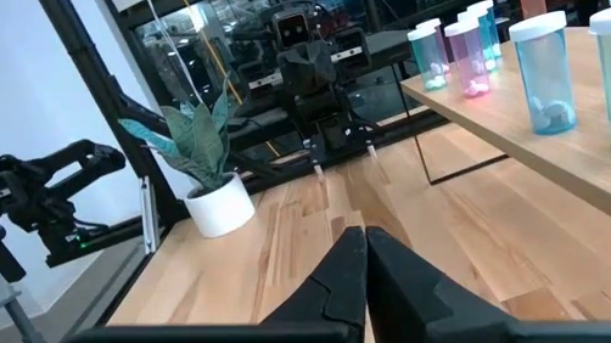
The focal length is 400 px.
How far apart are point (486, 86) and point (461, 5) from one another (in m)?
3.597

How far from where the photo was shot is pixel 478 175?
508 mm

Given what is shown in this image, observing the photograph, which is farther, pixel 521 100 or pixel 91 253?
pixel 91 253

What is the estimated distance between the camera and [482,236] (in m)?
0.390

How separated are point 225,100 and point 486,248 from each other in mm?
451

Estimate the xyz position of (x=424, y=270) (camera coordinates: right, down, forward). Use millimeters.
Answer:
(23, 19, 75)

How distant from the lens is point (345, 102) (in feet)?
2.410

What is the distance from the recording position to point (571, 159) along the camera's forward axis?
17.8cm

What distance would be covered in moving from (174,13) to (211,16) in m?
0.334

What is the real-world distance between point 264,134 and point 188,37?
301.7cm

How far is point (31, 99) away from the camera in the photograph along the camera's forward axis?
6.980 feet

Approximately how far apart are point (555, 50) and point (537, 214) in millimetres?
247

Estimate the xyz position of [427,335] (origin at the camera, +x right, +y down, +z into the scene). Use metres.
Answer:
(0.018, 0.024, 0.056)

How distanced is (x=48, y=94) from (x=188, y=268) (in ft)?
6.703

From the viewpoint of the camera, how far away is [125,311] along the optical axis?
1.760 ft

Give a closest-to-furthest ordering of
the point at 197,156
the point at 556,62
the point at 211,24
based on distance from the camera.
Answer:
1. the point at 556,62
2. the point at 197,156
3. the point at 211,24

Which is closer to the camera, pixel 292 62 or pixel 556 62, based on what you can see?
pixel 556 62

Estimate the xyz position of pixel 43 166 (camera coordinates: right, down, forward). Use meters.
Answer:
(-0.495, -0.010, 0.775)

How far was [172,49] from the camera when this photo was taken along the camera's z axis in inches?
149.20

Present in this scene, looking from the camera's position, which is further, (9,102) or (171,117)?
(9,102)

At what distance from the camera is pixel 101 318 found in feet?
1.803

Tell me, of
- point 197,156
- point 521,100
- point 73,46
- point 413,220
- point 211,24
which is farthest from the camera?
point 211,24

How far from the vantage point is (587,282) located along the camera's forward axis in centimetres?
28.9
